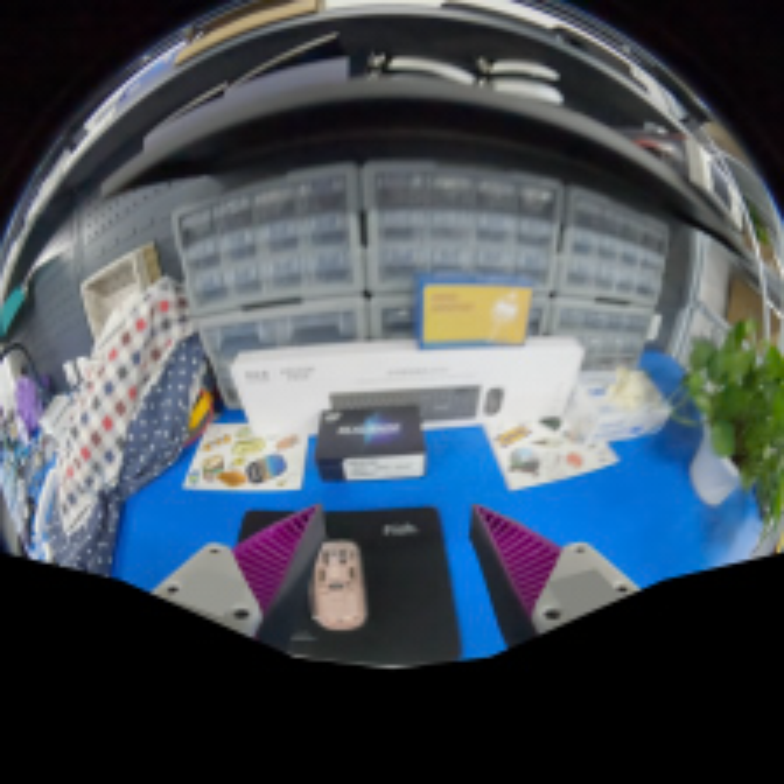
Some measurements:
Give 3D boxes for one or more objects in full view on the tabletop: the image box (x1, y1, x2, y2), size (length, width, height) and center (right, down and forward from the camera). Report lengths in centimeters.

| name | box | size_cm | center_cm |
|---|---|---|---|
| black box | [315, 406, 427, 480] | [13.9, 8.6, 5.6] | [-3.0, 7.9, 42.3] |

